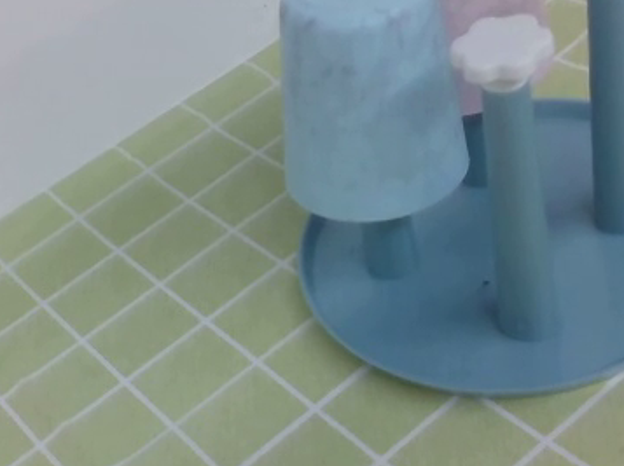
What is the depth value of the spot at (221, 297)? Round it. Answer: Maybe 56 centimetres.
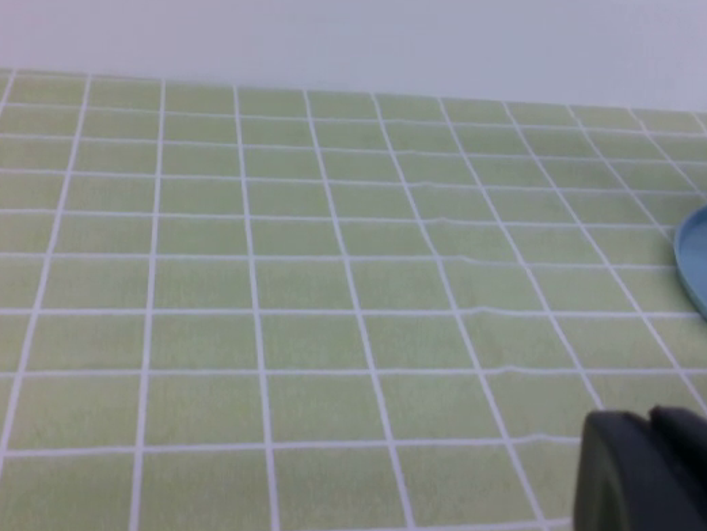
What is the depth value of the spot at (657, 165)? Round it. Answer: Maybe 58 centimetres.
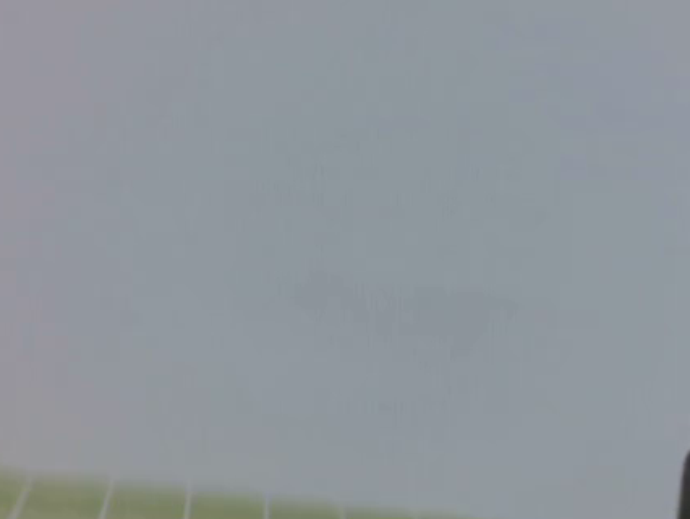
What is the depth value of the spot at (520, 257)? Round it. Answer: Maybe 57 centimetres.
